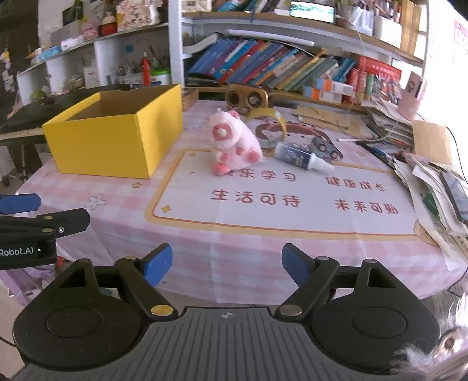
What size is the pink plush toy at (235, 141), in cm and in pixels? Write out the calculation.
Actual span ≈ 9.7 cm
Endpoints: (232, 110), (238, 169)
Apparent span = √((238 − 232)² + (169 − 110)²) = 59 px
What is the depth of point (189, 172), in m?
0.37
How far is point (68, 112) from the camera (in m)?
0.36
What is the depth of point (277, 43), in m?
0.63
